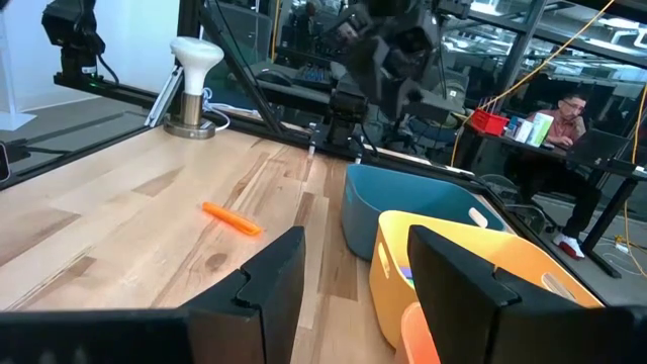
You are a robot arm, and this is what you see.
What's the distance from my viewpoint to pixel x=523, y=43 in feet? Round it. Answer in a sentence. That's 10 ft.
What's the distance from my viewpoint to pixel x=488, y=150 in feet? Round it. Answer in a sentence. That's 9 ft.
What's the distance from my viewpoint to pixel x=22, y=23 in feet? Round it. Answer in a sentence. That's 7 ft.
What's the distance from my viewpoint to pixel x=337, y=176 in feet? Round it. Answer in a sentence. That's 2 ft.
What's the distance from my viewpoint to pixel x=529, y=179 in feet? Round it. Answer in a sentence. That's 8 ft.
